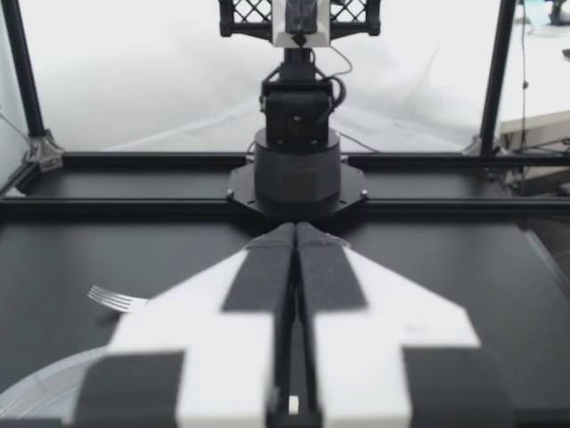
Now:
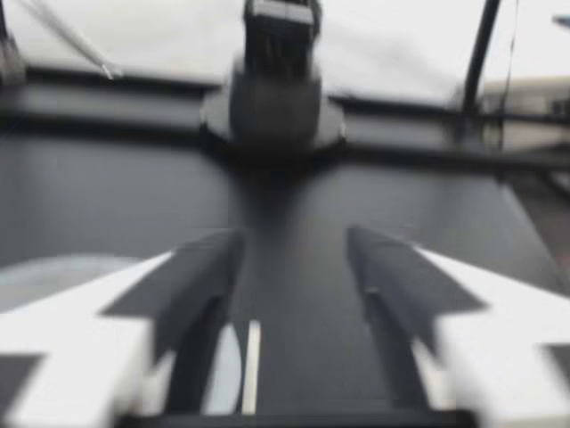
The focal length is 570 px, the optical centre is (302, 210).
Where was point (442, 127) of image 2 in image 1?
[463, 179]
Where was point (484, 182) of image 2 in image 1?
[505, 230]
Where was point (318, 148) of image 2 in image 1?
[341, 208]
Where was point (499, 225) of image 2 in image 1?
[524, 273]
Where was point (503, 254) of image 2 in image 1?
[531, 303]
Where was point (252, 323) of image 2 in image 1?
[288, 394]
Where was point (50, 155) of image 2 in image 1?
[89, 238]
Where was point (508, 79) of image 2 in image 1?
[524, 120]
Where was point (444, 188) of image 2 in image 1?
[467, 239]
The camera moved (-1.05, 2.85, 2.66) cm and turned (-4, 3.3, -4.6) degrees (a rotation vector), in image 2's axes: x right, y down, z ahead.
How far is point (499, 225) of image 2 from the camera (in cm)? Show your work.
Match in image 1: (524, 273)
Lens distortion: small
Corrected for the turn = (524, 273) rotated by (4, -3.3, 4.6) degrees = (482, 248)
Shift in y = 248 - 225 = 23 px
Pixels from centre = 248 - 210 = 38 px
Depth = (focal length * move down - pixels from centre * move ahead) / shift = (570 * 2.85 - 38 * 2.66) / 23 = (1624.5 - 101.08) / 23 = 1523.42 / 23 = 66.2 cm
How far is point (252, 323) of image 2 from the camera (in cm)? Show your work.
Match in image 1: (288, 394)
Lens distortion: small
Corrected for the turn = (288, 394) rotated by (4, -3.3, 4.6) degrees = (243, 349)
Shift in y = 349 - 323 = 26 px
Pixels from centre = 349 - 210 = 139 px
Depth = (focal length * move down - pixels from centre * move ahead) / shift = (570 * 2.85 - 139 * 2.66) / 26 = (1624.5 - 369.74) / 26 = 1254.76 / 26 = 48.3 cm
